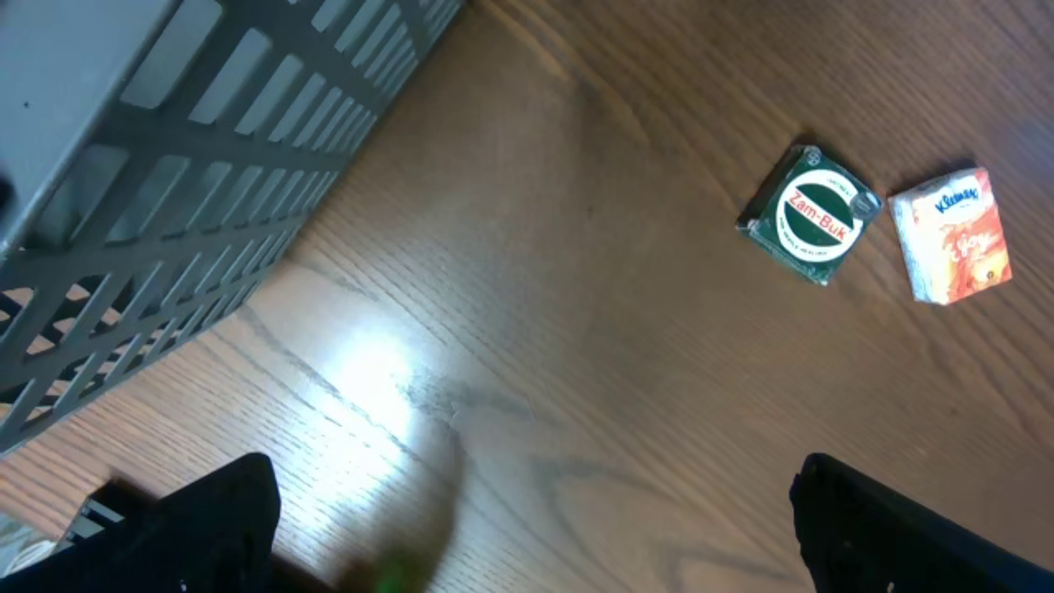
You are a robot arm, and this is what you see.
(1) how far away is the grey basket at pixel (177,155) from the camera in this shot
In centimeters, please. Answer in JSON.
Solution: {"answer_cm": 13.5}
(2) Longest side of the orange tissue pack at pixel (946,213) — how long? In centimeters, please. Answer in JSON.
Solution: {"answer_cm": 7.6}
